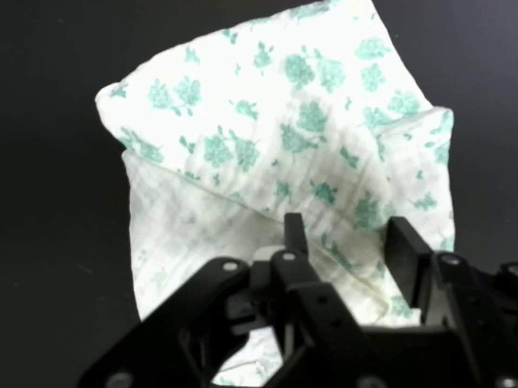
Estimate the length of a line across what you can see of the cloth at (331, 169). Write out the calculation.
True size ~ 15.0 cm
Endpoints: (130, 210), (449, 146)
Size in pixels = sqrt((449 - 130)**2 + (210 - 146)**2) = 325 px
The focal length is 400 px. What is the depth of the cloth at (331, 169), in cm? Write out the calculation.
Depth = focal length * true size / size in pixels = 400 * 15.0 / 325 = 18.5 cm
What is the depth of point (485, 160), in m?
0.198
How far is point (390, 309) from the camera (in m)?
0.175
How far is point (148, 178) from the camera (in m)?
0.187
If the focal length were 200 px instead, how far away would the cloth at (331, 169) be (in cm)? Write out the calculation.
Depth = focal length * true size / size in pixels = 200 * 15.0 / 325 = 9.2 cm
